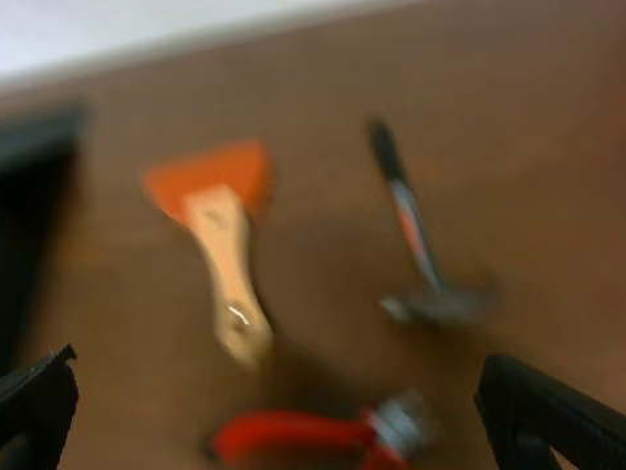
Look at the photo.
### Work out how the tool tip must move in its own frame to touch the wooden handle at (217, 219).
3.9 cm left, 4.0 cm down and 19.3 cm forward

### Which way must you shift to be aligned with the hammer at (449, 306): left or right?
right

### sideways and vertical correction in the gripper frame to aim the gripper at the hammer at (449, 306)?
9.3 cm right and 5.7 cm down

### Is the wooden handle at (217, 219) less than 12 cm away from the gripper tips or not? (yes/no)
no

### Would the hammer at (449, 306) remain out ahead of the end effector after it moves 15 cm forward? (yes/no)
no

